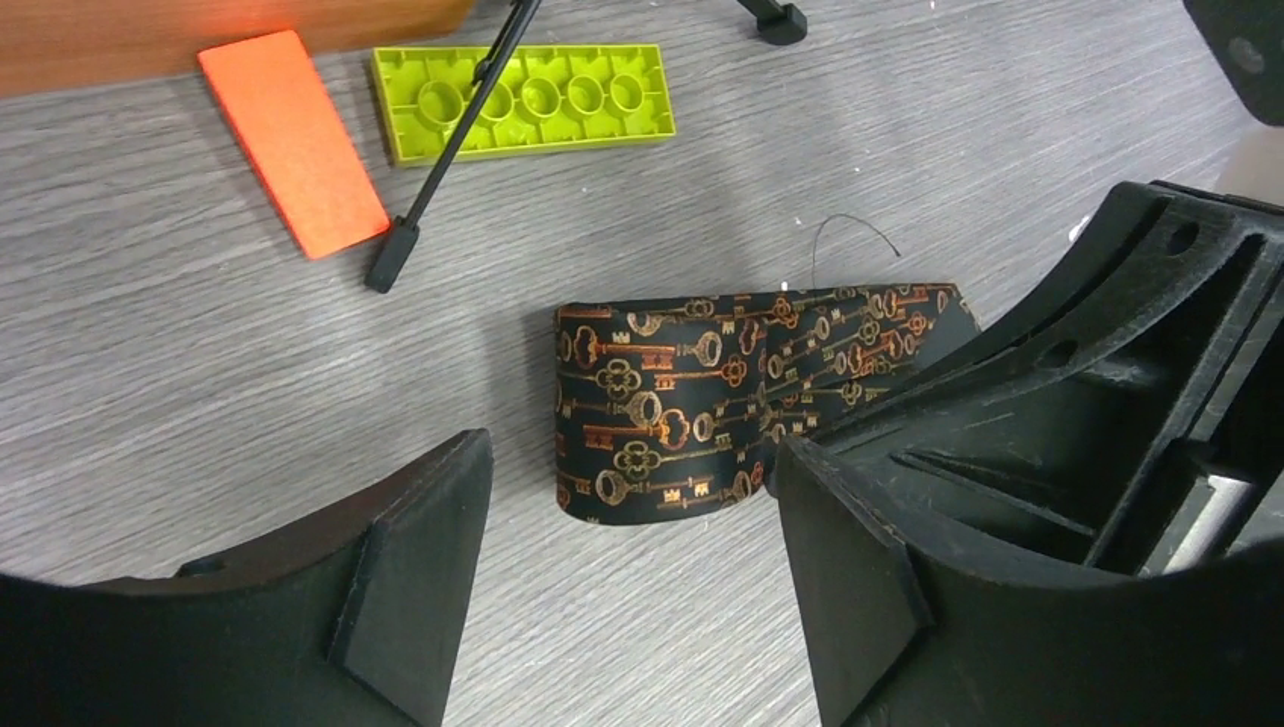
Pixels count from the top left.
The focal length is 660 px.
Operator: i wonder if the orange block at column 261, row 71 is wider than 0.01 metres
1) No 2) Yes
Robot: 2
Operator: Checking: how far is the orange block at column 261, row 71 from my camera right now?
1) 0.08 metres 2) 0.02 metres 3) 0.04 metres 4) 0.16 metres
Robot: 4
